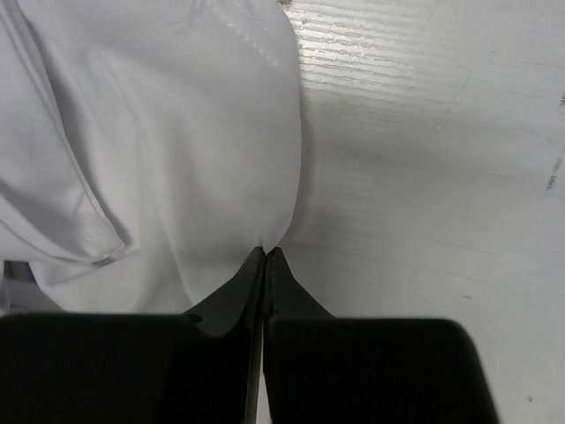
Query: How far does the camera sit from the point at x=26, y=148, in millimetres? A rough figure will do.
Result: around 143 mm
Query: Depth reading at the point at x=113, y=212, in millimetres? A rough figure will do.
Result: around 154 mm
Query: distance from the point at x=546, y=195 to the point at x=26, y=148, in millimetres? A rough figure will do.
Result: around 216 mm
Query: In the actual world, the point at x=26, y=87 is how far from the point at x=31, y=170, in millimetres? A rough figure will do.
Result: around 33 mm
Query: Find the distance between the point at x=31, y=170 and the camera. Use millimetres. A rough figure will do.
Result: around 145 mm
